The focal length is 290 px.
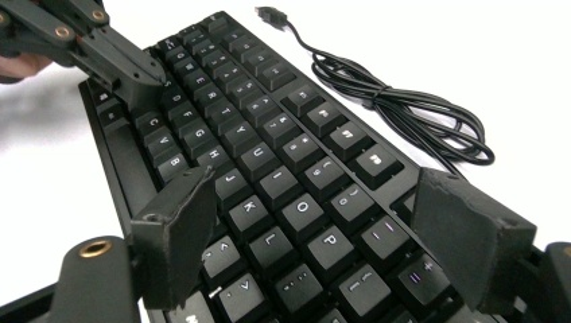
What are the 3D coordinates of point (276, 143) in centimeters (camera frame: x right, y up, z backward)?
(-0.4, 0.9, -15.1)

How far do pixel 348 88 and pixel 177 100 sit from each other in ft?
0.350

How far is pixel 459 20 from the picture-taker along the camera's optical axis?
21.6 centimetres

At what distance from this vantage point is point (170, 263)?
6.1 centimetres

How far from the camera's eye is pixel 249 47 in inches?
7.87

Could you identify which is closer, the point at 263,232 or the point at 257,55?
the point at 263,232

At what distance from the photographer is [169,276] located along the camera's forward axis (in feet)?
0.201

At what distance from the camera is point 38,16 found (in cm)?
13.7

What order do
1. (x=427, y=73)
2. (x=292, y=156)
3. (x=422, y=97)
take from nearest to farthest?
(x=292, y=156) < (x=422, y=97) < (x=427, y=73)

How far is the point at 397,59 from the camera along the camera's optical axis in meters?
0.201

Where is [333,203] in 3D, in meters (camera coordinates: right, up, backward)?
(0.020, -0.018, -0.123)

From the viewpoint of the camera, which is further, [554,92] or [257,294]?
[554,92]

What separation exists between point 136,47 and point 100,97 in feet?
0.219

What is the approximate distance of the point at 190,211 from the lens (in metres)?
0.070

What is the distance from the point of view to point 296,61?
21.9 centimetres

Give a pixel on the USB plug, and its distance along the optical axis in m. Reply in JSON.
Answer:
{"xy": [270, 14], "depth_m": 0.247}

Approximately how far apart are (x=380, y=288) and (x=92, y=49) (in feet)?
0.547

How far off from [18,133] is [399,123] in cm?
26.7
